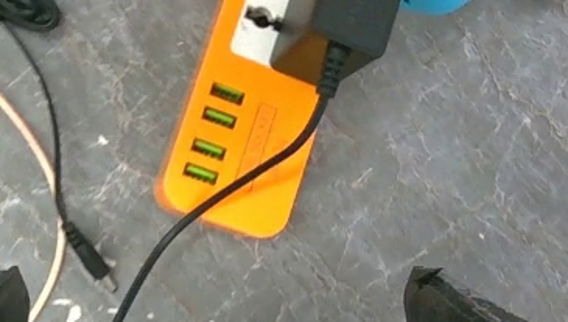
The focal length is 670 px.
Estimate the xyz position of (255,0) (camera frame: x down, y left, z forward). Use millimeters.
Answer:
(-59, 11, 254)

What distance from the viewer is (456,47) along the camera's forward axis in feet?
1.019

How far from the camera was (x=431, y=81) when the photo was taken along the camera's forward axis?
30.6 centimetres

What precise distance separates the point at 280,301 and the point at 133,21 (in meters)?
0.130

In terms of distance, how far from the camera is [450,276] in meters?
0.300

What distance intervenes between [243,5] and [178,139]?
56 millimetres

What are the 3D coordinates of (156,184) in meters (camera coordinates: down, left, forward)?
(0.010, 0.052, 0.268)

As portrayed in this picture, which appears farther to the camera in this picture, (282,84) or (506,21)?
(506,21)

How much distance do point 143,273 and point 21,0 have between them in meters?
0.114

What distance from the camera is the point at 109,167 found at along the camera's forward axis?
0.866 feet

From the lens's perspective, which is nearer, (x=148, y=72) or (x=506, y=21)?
(x=148, y=72)

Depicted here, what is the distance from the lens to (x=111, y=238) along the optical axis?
262 mm

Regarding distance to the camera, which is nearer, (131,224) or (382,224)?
(131,224)

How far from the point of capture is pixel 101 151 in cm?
26.4

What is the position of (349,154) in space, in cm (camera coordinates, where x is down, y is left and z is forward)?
(-0.2, -2.7, 29.2)

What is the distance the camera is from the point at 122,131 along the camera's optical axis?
267 mm

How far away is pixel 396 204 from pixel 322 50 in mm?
100

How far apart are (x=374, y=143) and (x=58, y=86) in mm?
134

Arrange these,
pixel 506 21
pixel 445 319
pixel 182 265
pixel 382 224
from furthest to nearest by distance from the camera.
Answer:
pixel 506 21, pixel 382 224, pixel 182 265, pixel 445 319

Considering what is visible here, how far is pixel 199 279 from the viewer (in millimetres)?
270

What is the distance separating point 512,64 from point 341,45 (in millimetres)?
136

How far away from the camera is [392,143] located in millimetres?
298

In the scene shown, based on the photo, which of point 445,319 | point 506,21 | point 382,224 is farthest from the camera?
point 506,21
